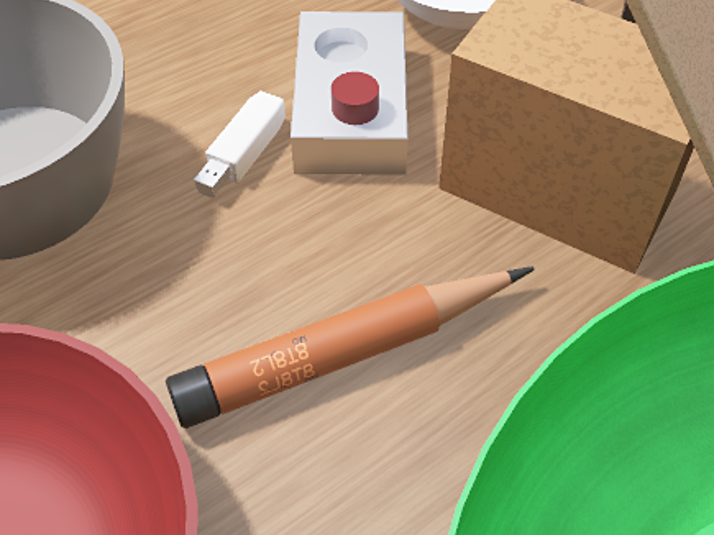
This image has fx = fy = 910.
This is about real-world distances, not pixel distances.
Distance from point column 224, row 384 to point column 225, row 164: 97 millimetres
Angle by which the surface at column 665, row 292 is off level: 87 deg
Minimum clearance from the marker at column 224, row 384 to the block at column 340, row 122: 59 millimetres
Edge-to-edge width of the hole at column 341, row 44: 22 millimetres
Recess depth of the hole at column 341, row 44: 8 millimetres
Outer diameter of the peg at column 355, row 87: 18 millimetres
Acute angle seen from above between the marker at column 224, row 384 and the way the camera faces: 67 deg
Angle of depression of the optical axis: 54 deg
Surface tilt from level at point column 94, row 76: 74 deg
